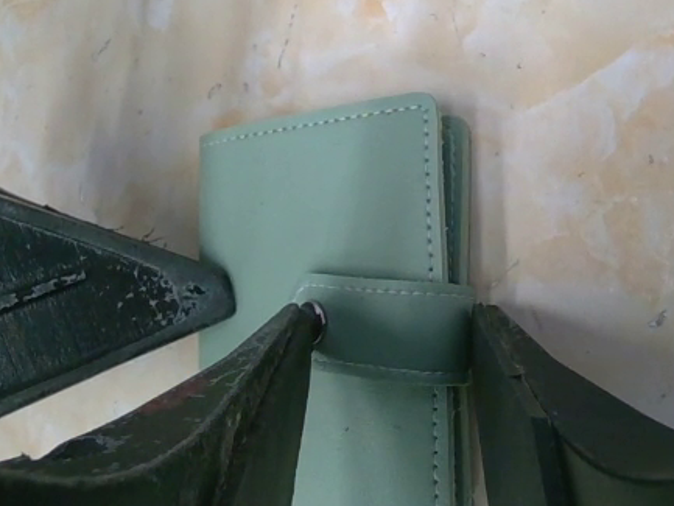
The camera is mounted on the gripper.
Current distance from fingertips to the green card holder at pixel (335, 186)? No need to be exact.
3 cm
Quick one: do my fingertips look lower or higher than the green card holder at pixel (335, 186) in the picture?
lower
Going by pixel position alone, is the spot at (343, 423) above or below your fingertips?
below
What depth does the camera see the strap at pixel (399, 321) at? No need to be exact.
14 cm
